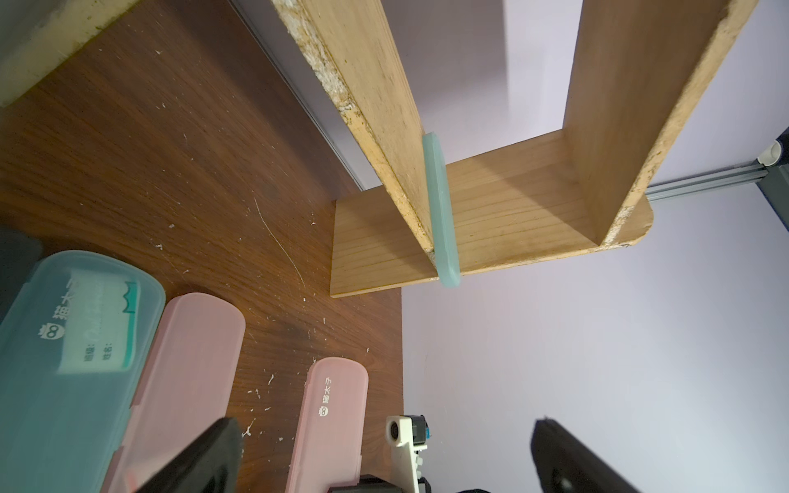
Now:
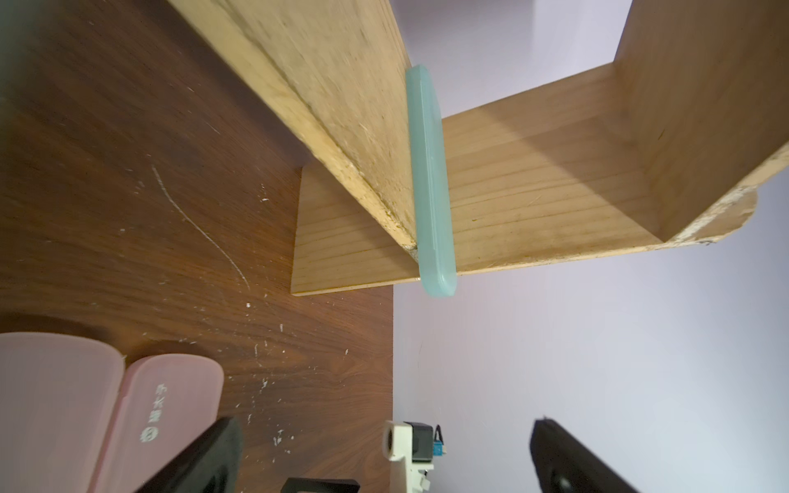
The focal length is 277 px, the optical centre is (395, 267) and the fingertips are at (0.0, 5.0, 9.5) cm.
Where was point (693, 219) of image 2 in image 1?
[609, 228]
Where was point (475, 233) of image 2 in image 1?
[472, 244]
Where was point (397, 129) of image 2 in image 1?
[420, 174]
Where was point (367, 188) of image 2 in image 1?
[410, 209]
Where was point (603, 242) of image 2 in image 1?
[560, 247]
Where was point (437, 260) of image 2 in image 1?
[448, 259]
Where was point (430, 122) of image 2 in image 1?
[439, 168]
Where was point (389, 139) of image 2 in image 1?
[417, 180]
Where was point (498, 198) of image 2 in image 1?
[488, 219]
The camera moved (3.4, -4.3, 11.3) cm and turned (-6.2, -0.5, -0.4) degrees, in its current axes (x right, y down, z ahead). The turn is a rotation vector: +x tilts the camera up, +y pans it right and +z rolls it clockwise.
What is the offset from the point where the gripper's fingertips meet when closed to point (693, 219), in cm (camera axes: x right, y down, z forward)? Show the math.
Match in image 1: (609, 228)
Lens distortion: small
Corrected for the turn = (609, 228) rotated by (6.2, 0.5, 0.4) degrees = (618, 198)
Parallax in x = 618 - 693 = -75 px
Pixels from centre = 618 - 395 = 223 px
Depth = (focal length * move right - pixels from centre * move ahead) / parallax = (277 * 3.4 - 223 * 11.3) / (-75) = (941.8 - 2519.9) / (-75) = -1578.1 / (-75) = 21.0 cm
Right of the camera: about 22.6 cm
Down from the camera: about -3.5 cm
Offset = (right, down, depth) - fingertips = (22.6, -3.5, 21.0) - (0.0, 5.0, 9.5) = (22.6, -8.5, 11.5) cm
Between the fingers? no
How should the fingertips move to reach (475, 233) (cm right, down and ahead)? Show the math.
Match in image 1: (472, 244)
Lens distortion: small
Corrected for the turn = (472, 244) rotated by (6.2, 0.5, 0.4) degrees = (476, 214)
Parallax in y = 214 - 233 = -19 px
Pixels from centre = 214 - 267 = -53 px
Depth = (focal length * move down - pixels from centre * move ahead) / parallax = (277 * (-4.3) - (-53) * 11.3) / (-19) = (-1191.1 - (-598.9)) / (-19) = -592.2 / (-19) = 31.2 cm
Right of the camera: about 9.0 cm
Down from the camera: about -3.6 cm
Offset = (right, down, depth) - fingertips = (9.0, -3.6, 31.2) - (0.0, 5.0, 9.5) = (9.0, -8.6, 21.7) cm
Between the fingers? no
